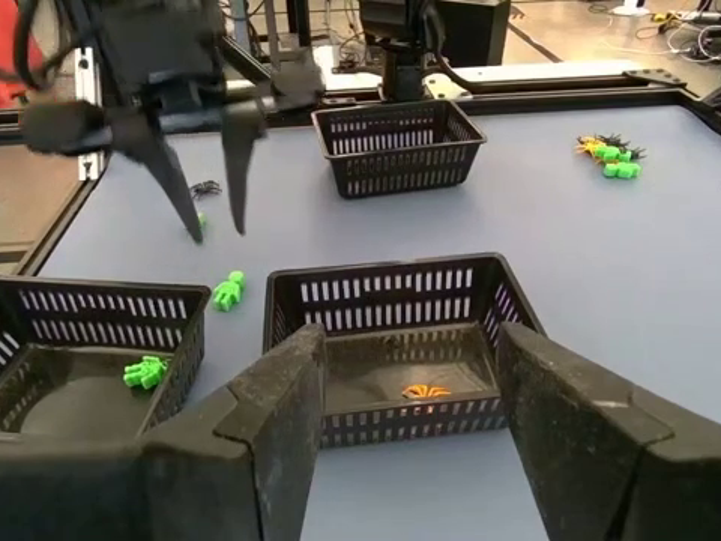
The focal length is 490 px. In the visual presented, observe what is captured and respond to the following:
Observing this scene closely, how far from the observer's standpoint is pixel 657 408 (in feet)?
0.220

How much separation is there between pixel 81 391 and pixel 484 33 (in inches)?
100.76

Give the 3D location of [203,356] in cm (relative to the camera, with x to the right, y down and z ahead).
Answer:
(-10.7, 5.9, 33.4)

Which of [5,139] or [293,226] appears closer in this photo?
[293,226]

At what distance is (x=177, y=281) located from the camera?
1.298 feet

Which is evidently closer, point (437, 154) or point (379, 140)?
point (437, 154)

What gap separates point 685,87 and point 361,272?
58.9 cm

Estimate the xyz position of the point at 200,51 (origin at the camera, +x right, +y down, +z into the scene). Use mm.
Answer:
(-88, -120, 270)

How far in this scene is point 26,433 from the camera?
29.2 centimetres

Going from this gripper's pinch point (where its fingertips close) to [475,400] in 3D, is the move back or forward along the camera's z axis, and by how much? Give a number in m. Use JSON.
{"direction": "forward", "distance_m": 0.142}

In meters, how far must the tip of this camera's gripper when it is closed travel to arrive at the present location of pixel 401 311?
0.226

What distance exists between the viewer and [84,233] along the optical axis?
0.454 meters

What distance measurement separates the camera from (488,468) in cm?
26.5

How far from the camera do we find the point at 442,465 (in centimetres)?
26.7

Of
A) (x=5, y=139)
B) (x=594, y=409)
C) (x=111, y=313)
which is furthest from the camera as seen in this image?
(x=5, y=139)

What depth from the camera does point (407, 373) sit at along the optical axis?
1.033 ft

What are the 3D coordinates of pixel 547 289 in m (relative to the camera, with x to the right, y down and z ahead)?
(0.144, 0.014, 0.375)

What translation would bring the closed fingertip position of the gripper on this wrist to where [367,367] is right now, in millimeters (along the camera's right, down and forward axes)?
(-7, 44, 210)

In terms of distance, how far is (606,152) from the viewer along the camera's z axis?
1.698 feet

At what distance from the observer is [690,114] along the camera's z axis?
61.3 cm

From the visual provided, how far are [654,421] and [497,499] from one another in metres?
0.215

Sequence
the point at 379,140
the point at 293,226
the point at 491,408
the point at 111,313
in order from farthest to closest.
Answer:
the point at 379,140 > the point at 293,226 > the point at 111,313 > the point at 491,408

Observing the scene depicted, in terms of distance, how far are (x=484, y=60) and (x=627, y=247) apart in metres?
2.345

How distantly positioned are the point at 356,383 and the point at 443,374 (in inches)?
2.20

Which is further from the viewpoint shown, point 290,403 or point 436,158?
point 436,158

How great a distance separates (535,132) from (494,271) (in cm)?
33.7

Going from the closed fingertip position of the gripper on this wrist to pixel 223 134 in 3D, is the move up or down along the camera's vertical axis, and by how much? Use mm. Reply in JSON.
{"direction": "up", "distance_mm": 106}
